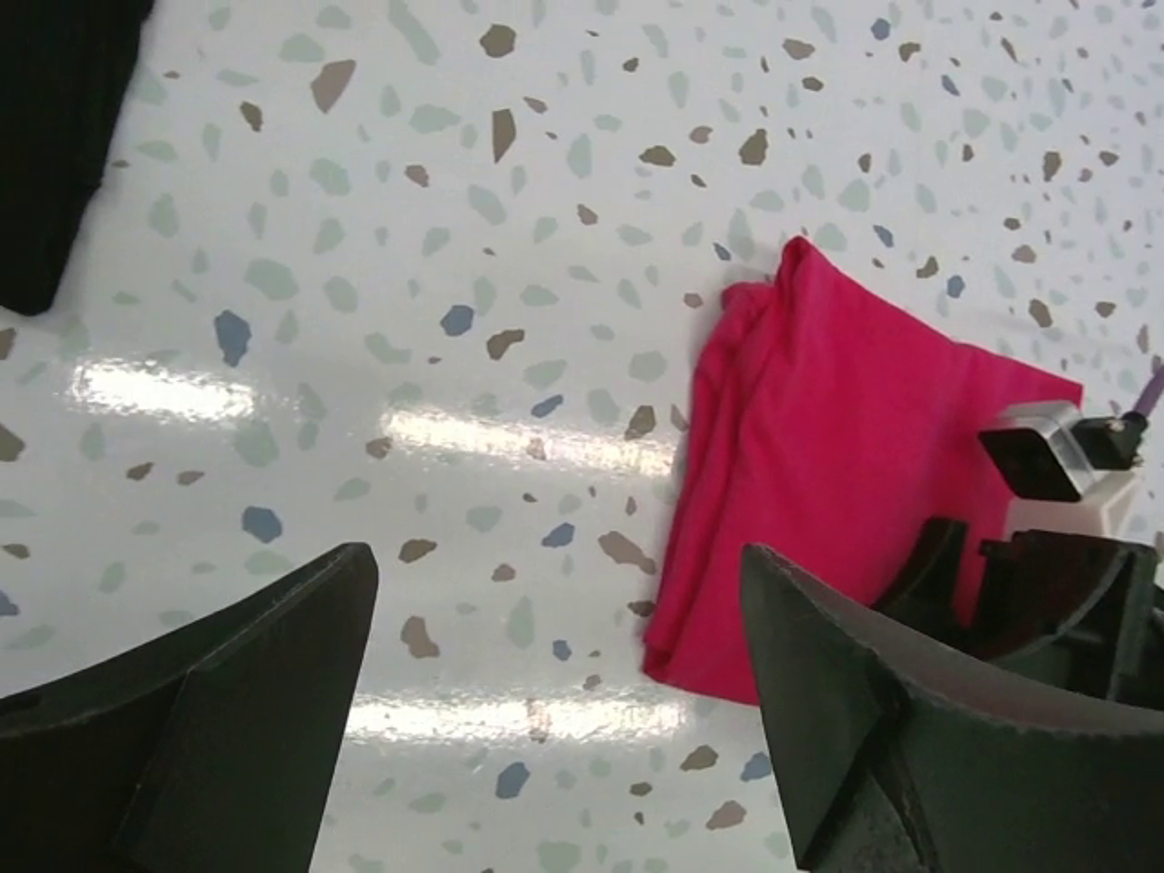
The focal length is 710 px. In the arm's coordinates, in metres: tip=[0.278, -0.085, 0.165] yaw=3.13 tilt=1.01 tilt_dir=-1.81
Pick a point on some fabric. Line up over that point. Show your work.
Fabric: pixel (839, 413)
Spot straight below the gripper: (441, 545)
Offset right in the picture ≈ 0.182 m
Offset up in the picture ≈ 0.062 m
Picture right, in the arm's axes = (cos(yaw), sin(yaw)) = (cos(3.13), sin(3.13)) = (-1.000, 0.012)
Picture up, in the arm's axes = (-sin(yaw), cos(yaw)) = (-0.012, -1.000)
Move = offset right × picture right + offset up × picture up = 0.182 × (-1.000, 0.012) + 0.062 × (-0.012, -1.000) = (-0.183, -0.060) m
Target = tip + move = (0.278, -0.085) + (-0.183, -0.060) = (0.095, -0.145) m
Distance to move = √((-0.183)² + (-0.060)²) = 0.193 m
Lined up before the move (within 0.02 m)? 0.193 ≥ 0.02, so no
